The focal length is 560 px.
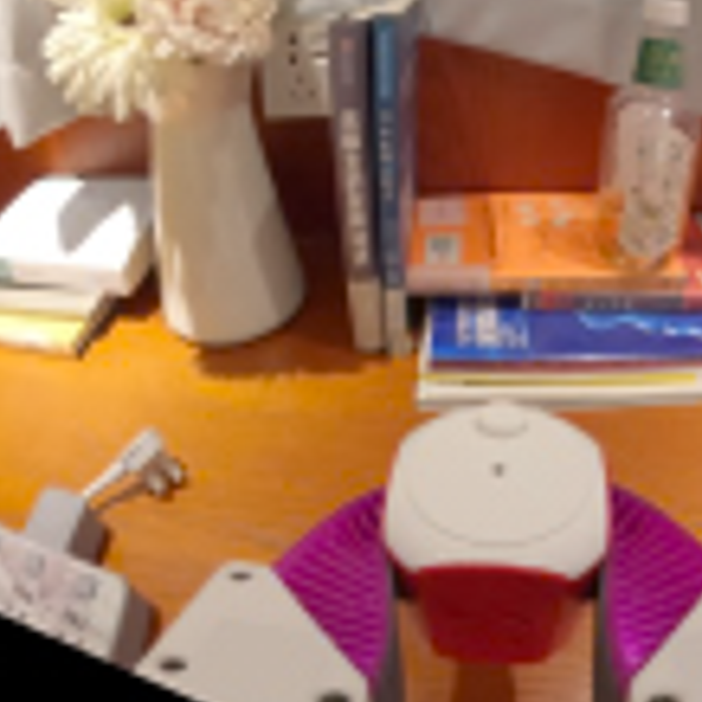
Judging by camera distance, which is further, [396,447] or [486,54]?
[486,54]

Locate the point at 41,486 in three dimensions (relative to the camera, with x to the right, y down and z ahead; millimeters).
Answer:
(-230, 104, 350)

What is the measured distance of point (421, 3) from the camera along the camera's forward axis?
15.15 inches

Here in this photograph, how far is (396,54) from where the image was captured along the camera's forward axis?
0.930 ft

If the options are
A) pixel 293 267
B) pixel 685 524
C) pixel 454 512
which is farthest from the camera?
pixel 293 267

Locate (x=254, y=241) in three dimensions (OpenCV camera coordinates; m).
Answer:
(-0.075, -0.080, 0.418)

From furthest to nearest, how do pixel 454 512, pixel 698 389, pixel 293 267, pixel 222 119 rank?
1. pixel 293 267
2. pixel 222 119
3. pixel 698 389
4. pixel 454 512

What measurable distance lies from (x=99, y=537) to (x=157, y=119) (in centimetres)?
28.5

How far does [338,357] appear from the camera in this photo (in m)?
0.428

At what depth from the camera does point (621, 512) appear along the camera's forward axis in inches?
4.88

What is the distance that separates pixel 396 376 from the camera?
15.90 inches

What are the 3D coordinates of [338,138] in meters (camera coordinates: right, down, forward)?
(-0.011, -0.126, 0.323)

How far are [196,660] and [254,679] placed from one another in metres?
0.011

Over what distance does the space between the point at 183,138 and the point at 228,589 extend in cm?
34.2

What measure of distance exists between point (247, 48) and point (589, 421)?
0.306m

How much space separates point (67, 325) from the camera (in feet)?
1.513

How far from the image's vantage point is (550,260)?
40.0 cm

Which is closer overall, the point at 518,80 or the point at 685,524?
the point at 685,524

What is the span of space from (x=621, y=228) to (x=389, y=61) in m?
0.200

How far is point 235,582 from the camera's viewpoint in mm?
106

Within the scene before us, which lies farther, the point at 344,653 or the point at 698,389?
the point at 698,389

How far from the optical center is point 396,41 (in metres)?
0.278

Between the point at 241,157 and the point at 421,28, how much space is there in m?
0.183
